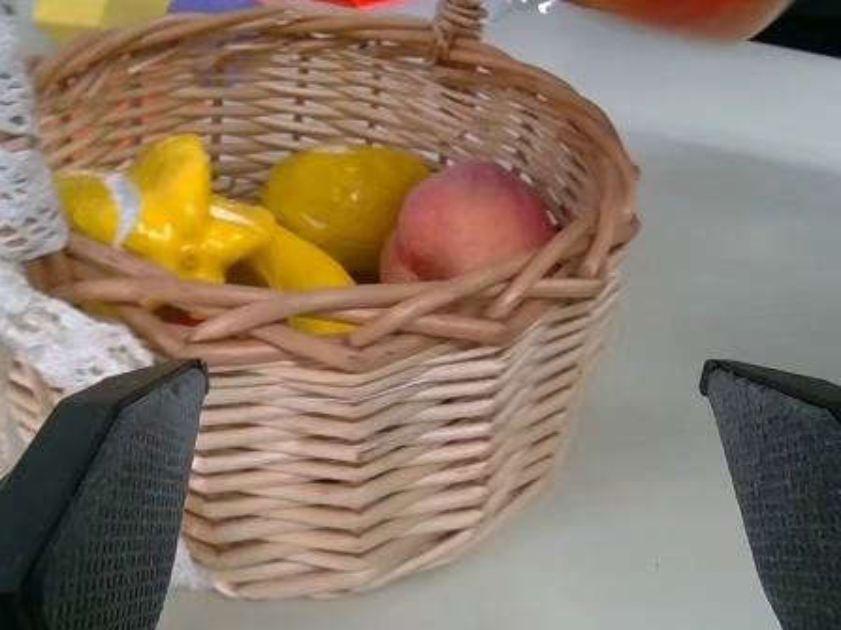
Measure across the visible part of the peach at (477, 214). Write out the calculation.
True size ≈ 5.5 cm
Edges: (387, 238), (540, 198)
Apparent size = √((540 − 387)² + (238 − 198)²) = 158 px
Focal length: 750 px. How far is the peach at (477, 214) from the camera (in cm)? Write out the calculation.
Depth = focal length × true size ÷ apparent size = 750 × 5.5 ÷ 158 = 26.1 cm
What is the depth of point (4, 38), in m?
0.131
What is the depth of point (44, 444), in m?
0.072
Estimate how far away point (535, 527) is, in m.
0.227
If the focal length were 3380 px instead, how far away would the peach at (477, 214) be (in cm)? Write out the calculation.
Depth = focal length × true size ÷ apparent size = 3380 × 5.5 ÷ 158 = 117.7 cm
